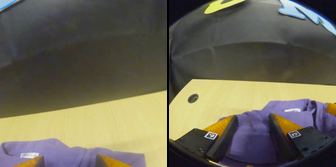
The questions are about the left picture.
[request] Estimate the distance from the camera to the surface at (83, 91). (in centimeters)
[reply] about 31.2 centimeters
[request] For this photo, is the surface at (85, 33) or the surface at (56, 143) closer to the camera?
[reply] the surface at (56, 143)
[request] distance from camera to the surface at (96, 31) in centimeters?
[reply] about 23.4 centimeters
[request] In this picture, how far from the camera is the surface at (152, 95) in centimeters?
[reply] about 30.6 centimeters
